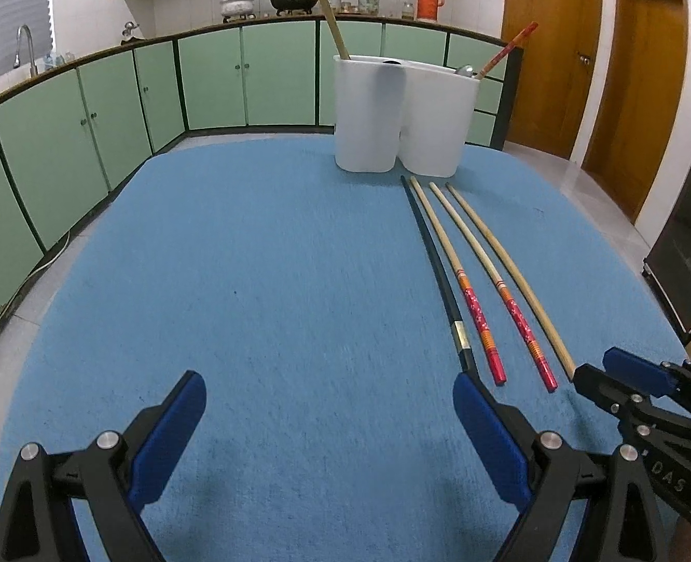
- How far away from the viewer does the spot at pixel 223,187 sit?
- 30.2 centimeters
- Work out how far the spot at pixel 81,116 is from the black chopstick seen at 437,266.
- 156.2 centimeters
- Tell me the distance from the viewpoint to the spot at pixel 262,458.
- 12.7 centimeters
